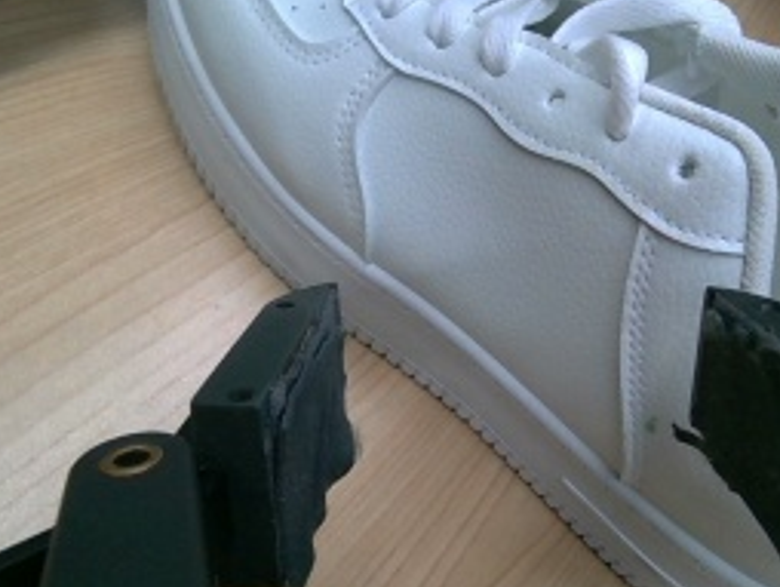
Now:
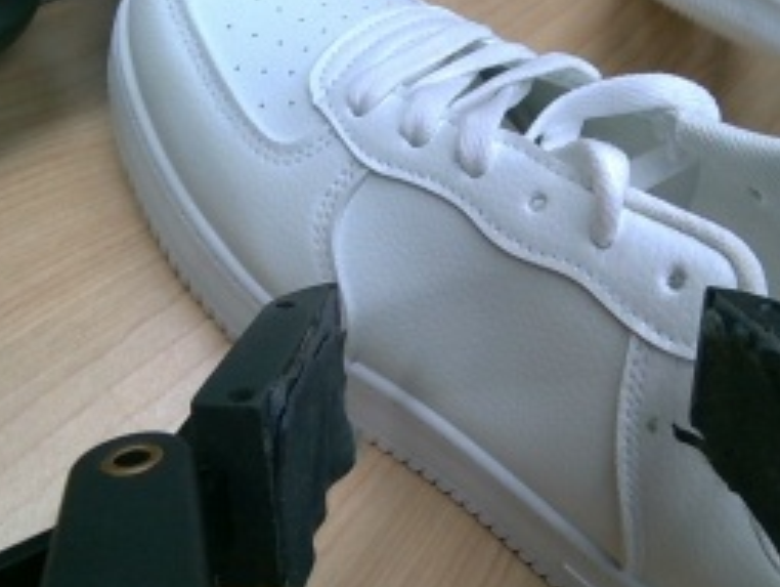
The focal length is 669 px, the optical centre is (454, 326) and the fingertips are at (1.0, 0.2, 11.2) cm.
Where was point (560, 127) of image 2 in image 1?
[582, 38]
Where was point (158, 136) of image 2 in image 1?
[191, 38]
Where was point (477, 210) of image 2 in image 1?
[497, 108]
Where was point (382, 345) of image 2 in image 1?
[398, 245]
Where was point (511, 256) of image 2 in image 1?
[528, 151]
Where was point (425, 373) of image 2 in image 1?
[437, 273]
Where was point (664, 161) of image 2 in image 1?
[684, 79]
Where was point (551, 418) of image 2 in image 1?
[558, 316]
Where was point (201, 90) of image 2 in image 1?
out of view
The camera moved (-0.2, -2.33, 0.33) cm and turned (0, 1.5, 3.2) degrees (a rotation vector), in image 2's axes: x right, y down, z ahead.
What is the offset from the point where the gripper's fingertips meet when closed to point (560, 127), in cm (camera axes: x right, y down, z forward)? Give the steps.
Match in image 1: (582, 38)
Lens distortion: small
Corrected for the turn = (582, 38) rotated by (0, -1.5, -3.2) degrees = (548, 33)
Parallax in y = 33 - 127 = -94 px
Pixels from centre = 33 - 326 = -293 px
Depth = (focal length * move down - pixels from centre * move ahead) / parallax = (669 * (-2.33) - (-293) * 0.33) / (-94) = (-1558.77 - (-96.69)) / (-94) = -1462.08 / (-94) = 15.6 cm
Right of the camera = (x - centre x) * depth / focal length = (560 - 454) * 15.6 / 669 = 2.5 cm
Down from the camera = (y - centre y) * depth / focal length = (127 - 326) * 15.6 / 669 = -4.6 cm
Offset = (right, down, depth) - fingertips = (2.5, -4.6, 15.6) - (1.0, 0.2, 11.2) = (1.5, -4.8, 4.4) cm
Between the fingers? no
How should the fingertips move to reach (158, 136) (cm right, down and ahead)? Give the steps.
Match in image 1: (191, 38)
Lens distortion: small
Corrected for the turn = (191, 38) rotated by (0, -1.5, -3.2) degrees = (155, 51)
Parallax in y = 51 - 136 = -85 px
Pixels from centre = 51 - 326 = -275 px
Depth = (focal length * move down - pixels from centre * move ahead) / parallax = (669 * (-2.33) - (-275) * 0.33) / (-85) = (-1558.77 - (-90.75)) / (-85) = -1468.02 / (-85) = 17.3 cm
Right of the camera = (x - centre x) * depth / focal length = (158 - 454) * 17.3 / 669 = -7.7 cm
Down from the camera = (y - centre y) * depth / focal length = (136 - 326) * 17.3 / 669 = -4.9 cm
Offset = (right, down, depth) - fingertips = (-7.7, -4.9, 17.3) - (1.0, 0.2, 11.2) = (-8.7, -5.1, 6.1) cm
Between the fingers? no
